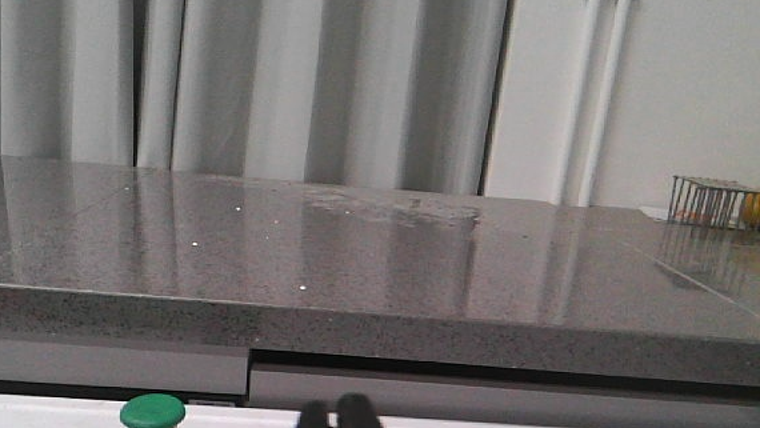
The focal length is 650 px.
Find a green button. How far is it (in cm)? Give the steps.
Pixel: (148, 414)
Opposite edges: (120, 413), (184, 413)
Size in pixels = 184 - 120 = 64 px
Actual size ≈ 3.7 cm
Distance = focal length * actual size / size in pixels = 650 * 3.7 / 64 = 37.6 cm
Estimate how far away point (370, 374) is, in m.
0.568
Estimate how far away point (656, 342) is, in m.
0.545
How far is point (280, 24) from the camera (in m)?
1.093
